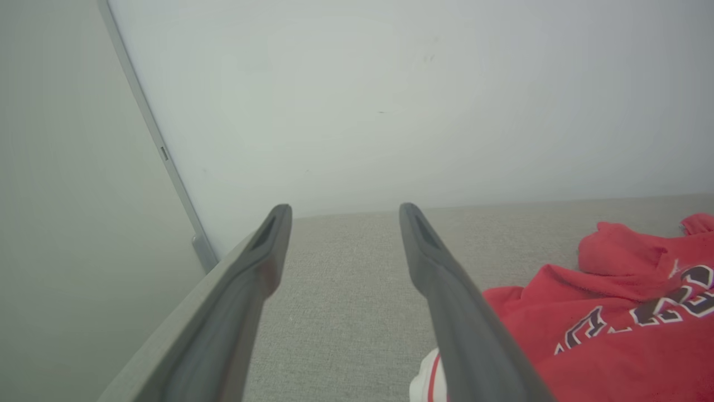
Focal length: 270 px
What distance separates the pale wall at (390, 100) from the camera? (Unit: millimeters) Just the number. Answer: 589
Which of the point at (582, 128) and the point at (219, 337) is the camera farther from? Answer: point at (582, 128)
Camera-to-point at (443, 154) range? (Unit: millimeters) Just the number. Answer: 612
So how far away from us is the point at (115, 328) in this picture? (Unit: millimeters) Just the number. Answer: 596
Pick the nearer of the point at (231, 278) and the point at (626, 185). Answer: point at (231, 278)
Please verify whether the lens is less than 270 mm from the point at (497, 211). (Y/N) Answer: N.
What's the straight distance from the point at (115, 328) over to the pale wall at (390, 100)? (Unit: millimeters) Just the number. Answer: 803
